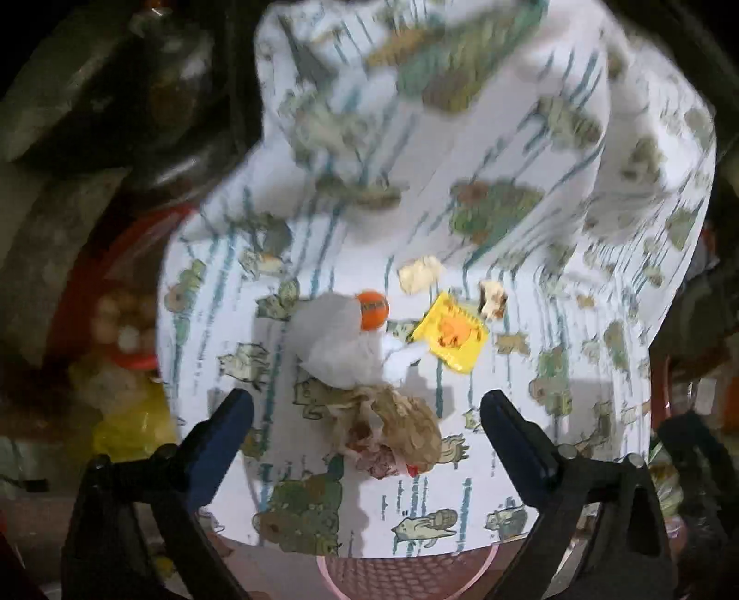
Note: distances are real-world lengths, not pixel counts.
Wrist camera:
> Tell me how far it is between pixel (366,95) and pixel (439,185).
roughly 3.4 inches
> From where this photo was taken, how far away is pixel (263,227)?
Maybe 7.7 inches.
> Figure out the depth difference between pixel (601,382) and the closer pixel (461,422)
by 1.5 inches
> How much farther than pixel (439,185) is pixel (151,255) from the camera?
Just about 4.5 inches.
